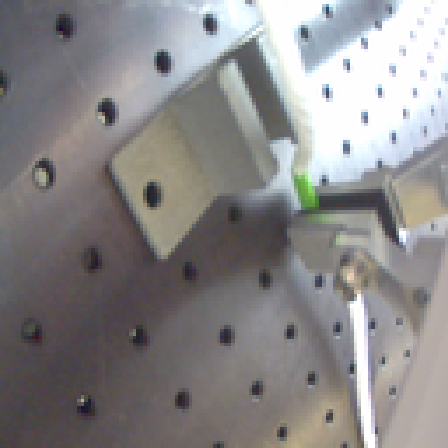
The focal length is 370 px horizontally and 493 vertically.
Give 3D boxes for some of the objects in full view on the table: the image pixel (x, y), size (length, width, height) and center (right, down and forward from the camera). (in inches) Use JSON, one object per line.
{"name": "metal bracket", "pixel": [211, 141], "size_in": [2.0, 1.2, 1.1], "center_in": [-0.2, -0.7, 4.5]}

